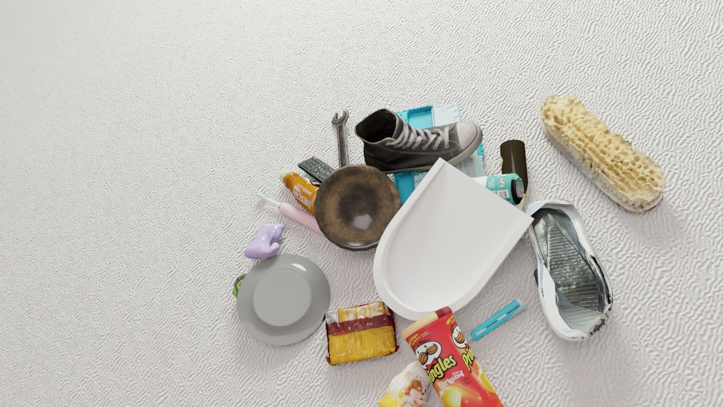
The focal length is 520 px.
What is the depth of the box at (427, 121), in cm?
103.7
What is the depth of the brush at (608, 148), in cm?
92.2
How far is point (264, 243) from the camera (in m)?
1.03
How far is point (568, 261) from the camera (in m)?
0.81
